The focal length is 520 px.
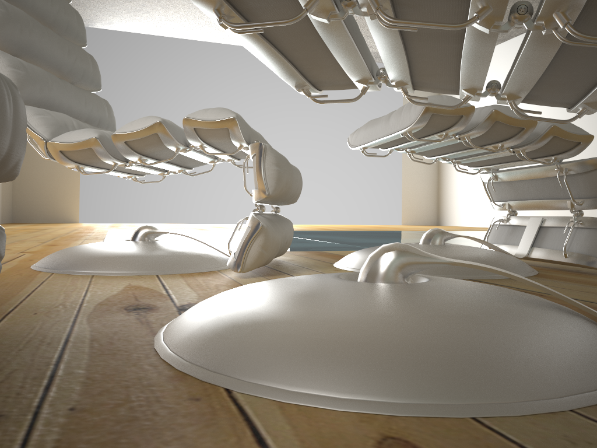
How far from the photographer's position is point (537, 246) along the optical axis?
4.89ft

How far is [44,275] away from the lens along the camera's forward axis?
1.16 m

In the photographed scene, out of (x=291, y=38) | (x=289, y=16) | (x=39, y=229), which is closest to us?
(x=289, y=16)

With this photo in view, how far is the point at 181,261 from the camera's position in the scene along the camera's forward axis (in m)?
1.26

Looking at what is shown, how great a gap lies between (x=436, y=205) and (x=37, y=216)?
5.64 m

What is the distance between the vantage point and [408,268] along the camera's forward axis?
61cm

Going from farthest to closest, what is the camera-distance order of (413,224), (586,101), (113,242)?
1. (413,224)
2. (113,242)
3. (586,101)

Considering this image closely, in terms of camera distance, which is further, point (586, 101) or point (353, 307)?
point (586, 101)

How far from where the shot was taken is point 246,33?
1.76ft

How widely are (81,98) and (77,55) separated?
0.16m

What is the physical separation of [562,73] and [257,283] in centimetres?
45

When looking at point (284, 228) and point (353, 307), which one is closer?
point (353, 307)

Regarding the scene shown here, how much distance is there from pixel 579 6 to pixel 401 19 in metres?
0.14

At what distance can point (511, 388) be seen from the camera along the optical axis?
393 millimetres

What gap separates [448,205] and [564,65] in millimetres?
7581

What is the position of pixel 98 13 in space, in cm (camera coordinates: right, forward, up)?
(-232, 599, 226)

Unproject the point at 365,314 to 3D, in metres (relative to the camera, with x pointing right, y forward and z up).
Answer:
(0.06, 0.48, -0.10)

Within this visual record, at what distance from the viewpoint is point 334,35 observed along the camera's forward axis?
59 cm

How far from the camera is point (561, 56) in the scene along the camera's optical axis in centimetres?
55

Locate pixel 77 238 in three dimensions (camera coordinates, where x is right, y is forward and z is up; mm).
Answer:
(-1164, 2727, -160)

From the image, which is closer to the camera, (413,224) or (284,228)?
(284,228)

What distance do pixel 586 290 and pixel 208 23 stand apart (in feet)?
19.7

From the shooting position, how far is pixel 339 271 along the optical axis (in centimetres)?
131
